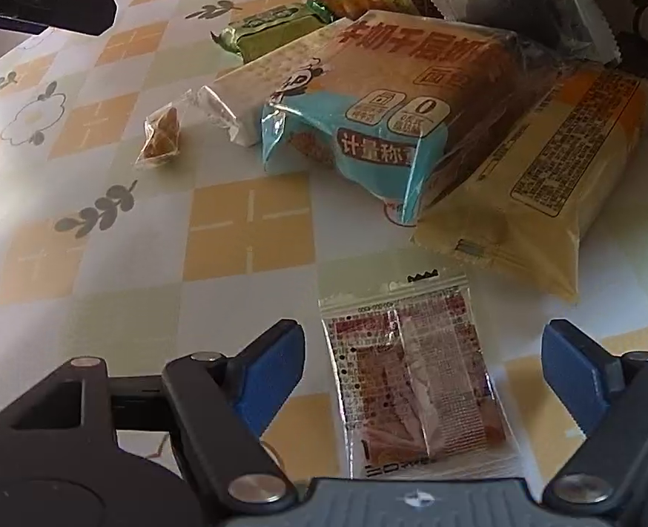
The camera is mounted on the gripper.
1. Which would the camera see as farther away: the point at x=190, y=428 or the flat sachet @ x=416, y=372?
the flat sachet @ x=416, y=372
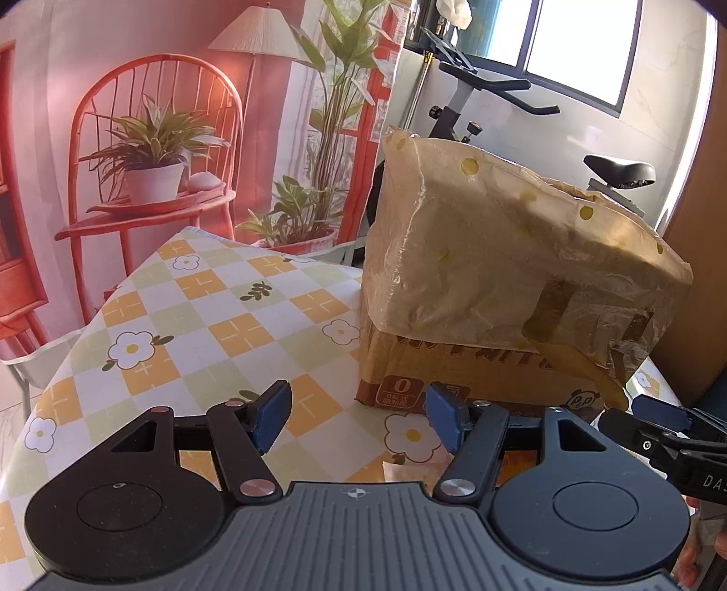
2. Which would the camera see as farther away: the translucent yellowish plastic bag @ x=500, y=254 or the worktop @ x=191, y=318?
the worktop
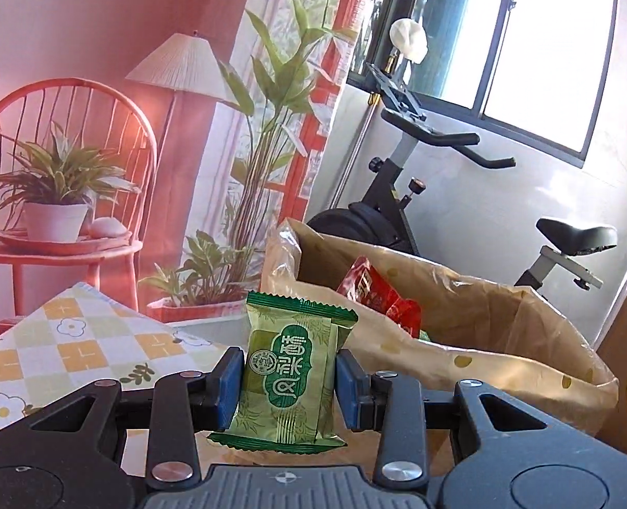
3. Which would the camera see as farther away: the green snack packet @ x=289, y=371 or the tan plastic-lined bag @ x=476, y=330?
the tan plastic-lined bag
